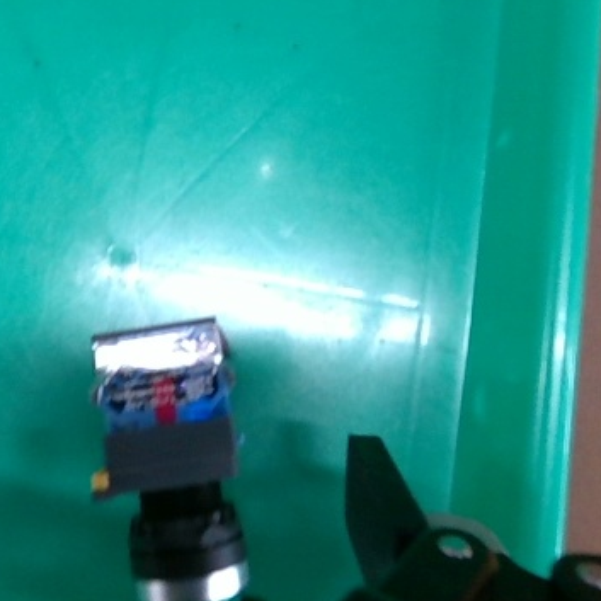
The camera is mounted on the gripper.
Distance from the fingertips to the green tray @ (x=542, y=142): 136mm.
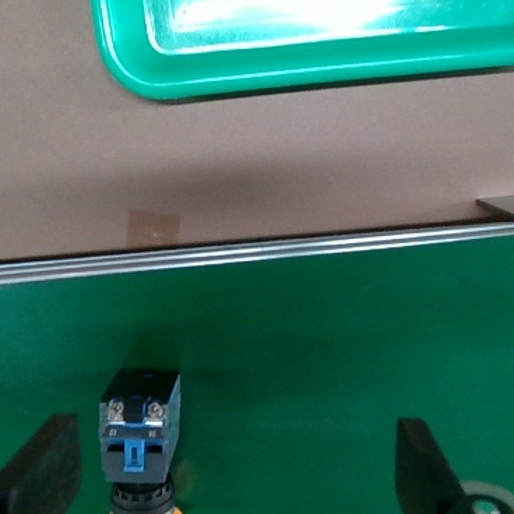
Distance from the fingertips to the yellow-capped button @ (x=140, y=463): 83mm.
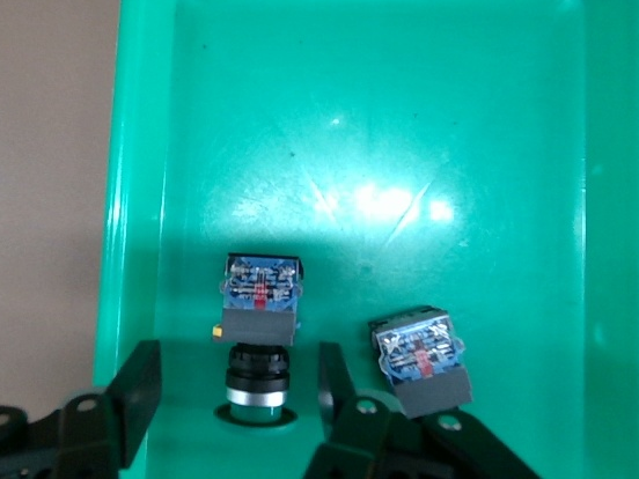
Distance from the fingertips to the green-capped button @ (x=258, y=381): 34mm.
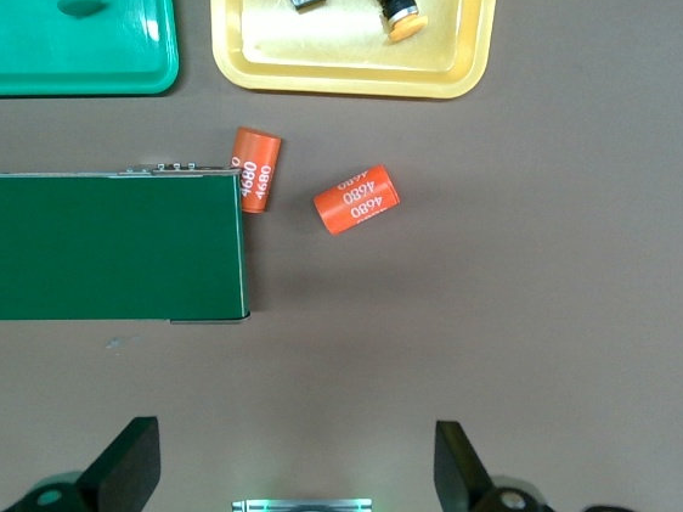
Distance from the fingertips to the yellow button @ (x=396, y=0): 406mm.
